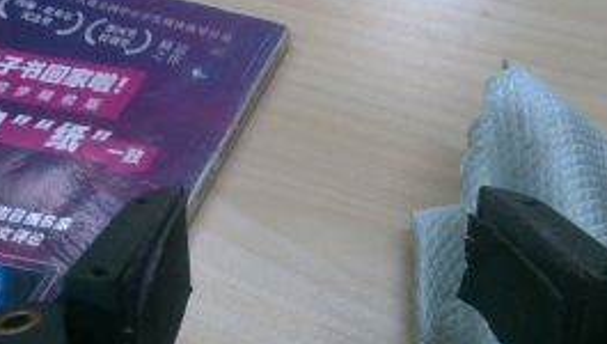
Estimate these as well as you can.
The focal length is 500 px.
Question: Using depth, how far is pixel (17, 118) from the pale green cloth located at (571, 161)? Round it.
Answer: approximately 18 cm

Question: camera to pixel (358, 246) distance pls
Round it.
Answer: approximately 16 cm

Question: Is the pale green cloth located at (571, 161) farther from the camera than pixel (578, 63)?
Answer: no

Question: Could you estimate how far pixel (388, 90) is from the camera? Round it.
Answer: approximately 20 cm

